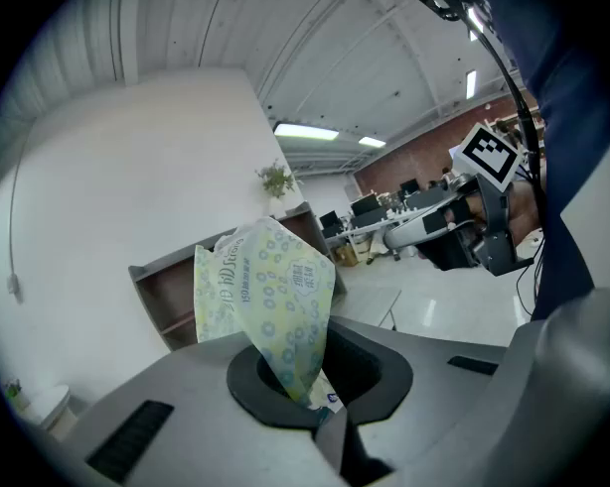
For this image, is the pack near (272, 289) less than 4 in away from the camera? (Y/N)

Y.

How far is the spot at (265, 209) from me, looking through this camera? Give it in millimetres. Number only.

836

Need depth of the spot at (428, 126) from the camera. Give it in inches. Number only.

106.1

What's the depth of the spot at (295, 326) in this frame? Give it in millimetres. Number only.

76

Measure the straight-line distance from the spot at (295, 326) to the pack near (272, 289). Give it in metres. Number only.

0.024

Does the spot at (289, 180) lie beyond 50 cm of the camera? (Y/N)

Y.

